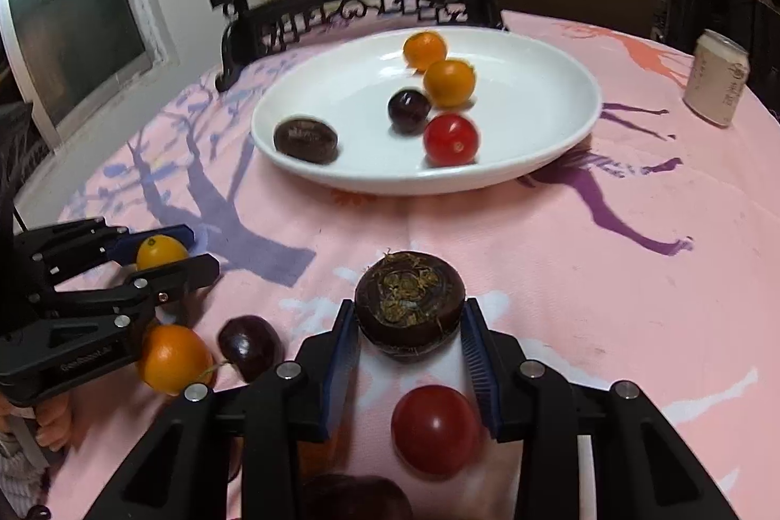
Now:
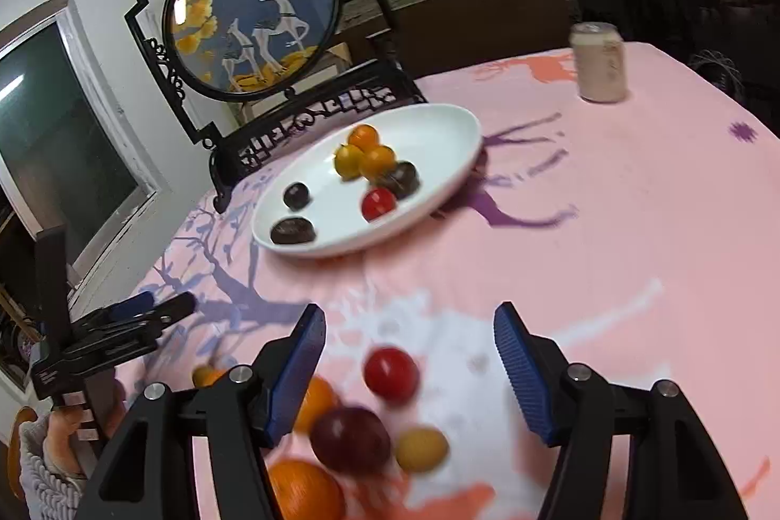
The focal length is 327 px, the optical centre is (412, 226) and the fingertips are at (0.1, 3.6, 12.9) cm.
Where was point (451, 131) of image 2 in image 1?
[554, 82]
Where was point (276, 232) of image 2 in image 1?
[284, 133]
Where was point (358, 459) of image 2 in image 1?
out of view
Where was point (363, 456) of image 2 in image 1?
out of view
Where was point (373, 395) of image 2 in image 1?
[402, 459]
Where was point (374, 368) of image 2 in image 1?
[416, 423]
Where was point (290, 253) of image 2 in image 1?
[298, 171]
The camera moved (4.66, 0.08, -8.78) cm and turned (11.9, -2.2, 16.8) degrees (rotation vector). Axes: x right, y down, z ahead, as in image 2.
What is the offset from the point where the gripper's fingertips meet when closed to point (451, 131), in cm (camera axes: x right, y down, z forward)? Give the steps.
In image 1: (554, 82)
Lens distortion: too large to triangulate
Depth by eye ≈ 34.2 cm
Right of the camera ≈ 4.2 cm
Down from the camera ≈ -10.3 cm
Offset = (right, down, depth) − fingertips = (4.2, -10.3, 34.2) − (0.1, 3.6, 12.9) = (4.1, -13.9, 21.3) cm
If I closed now, would that point be between the fingertips? no
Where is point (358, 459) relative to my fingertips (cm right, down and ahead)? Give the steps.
In image 1: out of view, so can't triangulate
Depth by eye ≈ 12.1 cm
Right of the camera ≈ -2.5 cm
Down from the camera ≈ 10.7 cm
Offset = (right, down, depth) − fingertips = (-2.5, 10.7, 12.1) − (0.1, 3.6, 12.9) = (-2.6, 7.1, -0.8) cm
If I closed now, would that point be between the fingertips? no
